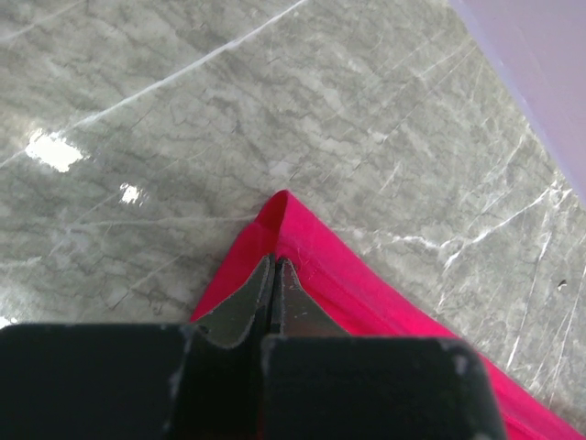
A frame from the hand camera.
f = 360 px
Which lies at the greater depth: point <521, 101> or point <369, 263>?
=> Point <521, 101>.
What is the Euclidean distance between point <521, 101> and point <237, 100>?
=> 26.8 centimeters.
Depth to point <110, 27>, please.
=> 16.0 centimeters.
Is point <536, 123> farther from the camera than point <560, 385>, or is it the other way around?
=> Point <560, 385>.
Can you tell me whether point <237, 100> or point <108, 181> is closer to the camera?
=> Point <108, 181>.
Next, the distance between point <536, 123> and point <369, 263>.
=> 22.9 centimeters.
